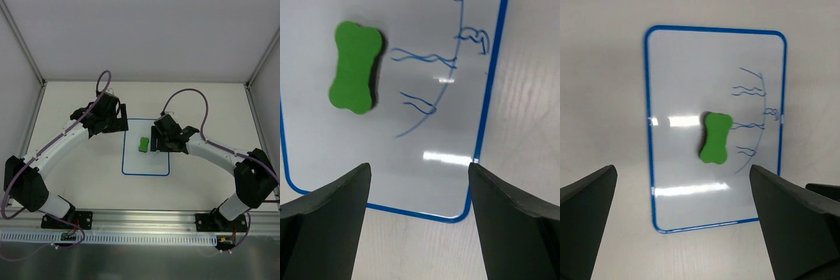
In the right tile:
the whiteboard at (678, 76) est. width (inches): 8
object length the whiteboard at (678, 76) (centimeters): 30
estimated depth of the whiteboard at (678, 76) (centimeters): 32
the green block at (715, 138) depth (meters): 0.33
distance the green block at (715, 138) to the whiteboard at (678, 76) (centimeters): 10
